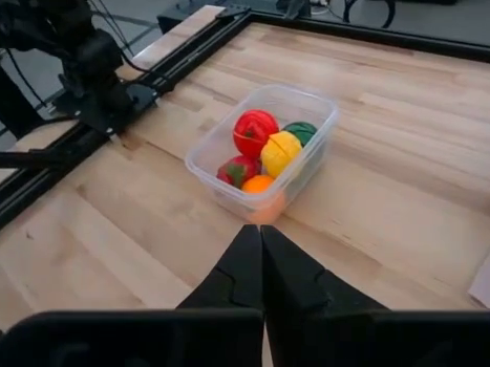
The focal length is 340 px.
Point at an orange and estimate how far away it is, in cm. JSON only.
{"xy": [262, 215], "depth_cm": 38.8}
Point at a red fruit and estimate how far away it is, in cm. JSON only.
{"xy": [241, 168], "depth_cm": 40.1}
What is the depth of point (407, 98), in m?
0.502
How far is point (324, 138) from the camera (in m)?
0.395
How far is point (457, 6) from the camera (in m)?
2.031
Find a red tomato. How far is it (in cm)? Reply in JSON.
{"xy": [256, 126], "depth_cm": 41.1}
